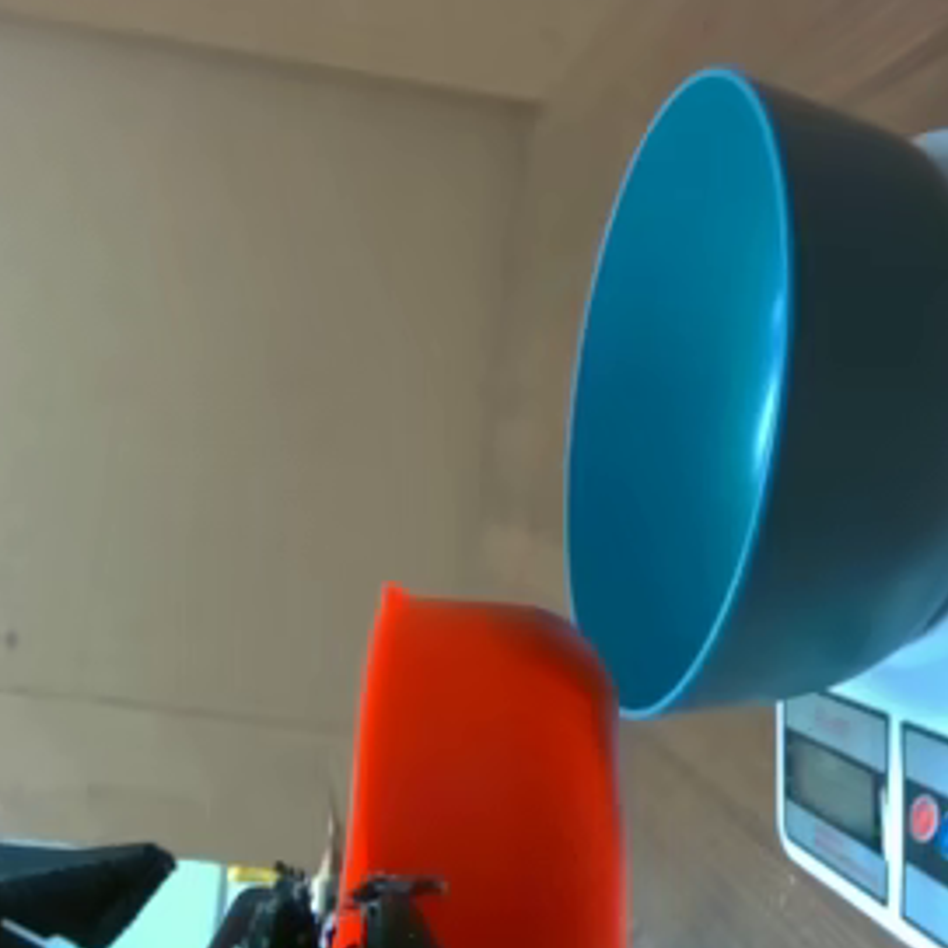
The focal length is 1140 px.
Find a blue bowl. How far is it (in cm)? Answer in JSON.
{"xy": [792, 404], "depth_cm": 21.9}
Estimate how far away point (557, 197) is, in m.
0.899
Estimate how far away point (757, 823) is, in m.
0.437
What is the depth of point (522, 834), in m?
0.119
